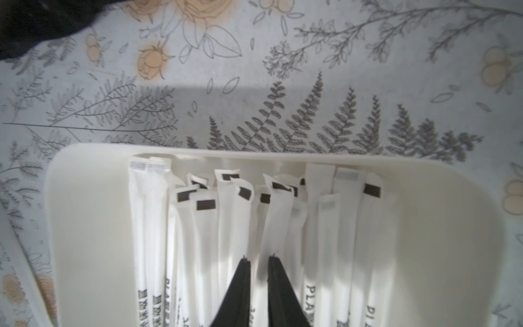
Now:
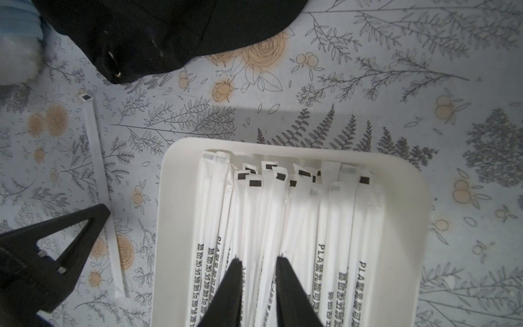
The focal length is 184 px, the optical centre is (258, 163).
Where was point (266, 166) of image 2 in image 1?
[223, 176]
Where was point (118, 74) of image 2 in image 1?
out of view
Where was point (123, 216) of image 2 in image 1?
[42, 250]
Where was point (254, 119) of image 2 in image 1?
[203, 103]
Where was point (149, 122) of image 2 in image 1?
[54, 117]
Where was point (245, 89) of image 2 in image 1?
[185, 56]
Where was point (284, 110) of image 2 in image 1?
[246, 87]
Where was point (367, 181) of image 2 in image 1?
[376, 193]
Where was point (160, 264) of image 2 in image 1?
out of view
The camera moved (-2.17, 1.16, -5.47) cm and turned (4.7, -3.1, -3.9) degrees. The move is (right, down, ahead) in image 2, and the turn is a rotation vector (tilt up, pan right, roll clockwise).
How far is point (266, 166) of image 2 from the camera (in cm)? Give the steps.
In image 1: (223, 176)
Lens distortion: small
Without the rotation = (223, 176) rotated by (-4.7, 3.1, 3.9) degrees = (232, 189)
Parallax in x = 232 - 266 = -34 px
Pixels from centre = 232 - 258 = -26 px
Depth = (focal length × move right - pixels from centre × move ahead) / parallax = (184 × (-2.17) - (-26) × (-5.47)) / (-34) = (-399.28 - 142.22) / (-34) = -541.5 / (-34) = 15.9 cm
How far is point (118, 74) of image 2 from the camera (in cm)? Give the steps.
In image 1: out of view, so can't triangulate
Depth ≈ 19.4 cm
